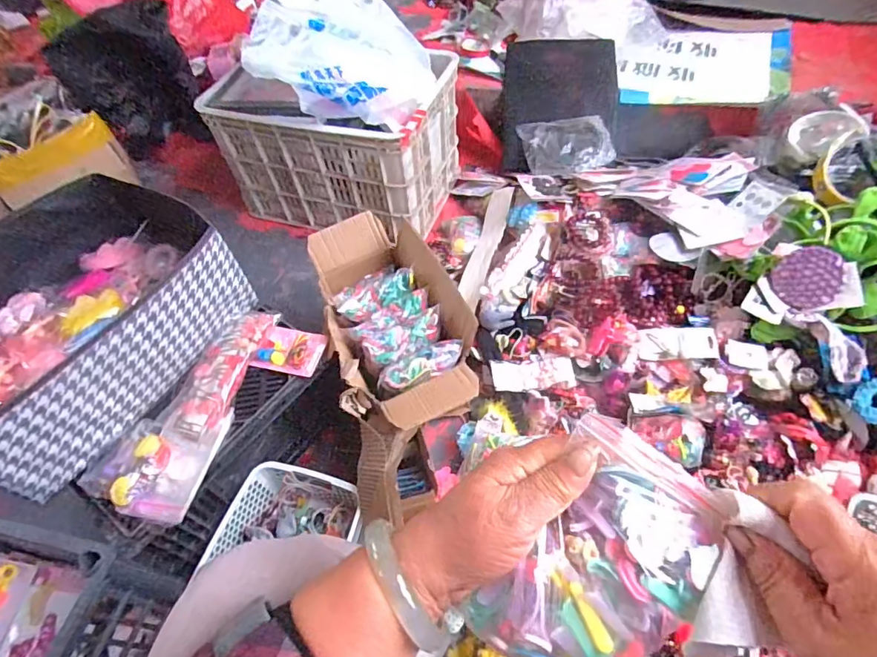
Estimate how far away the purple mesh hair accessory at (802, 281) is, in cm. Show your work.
Endpoints: (768, 275), (843, 275)
Real size ≈ 12.3 cm
Size in the image = 843 − 768 = 75 px
Focal length ≈ 490 px
Depth = focal length × real size / size in the image = 490 × 12.3 / 75 = 80.4 cm
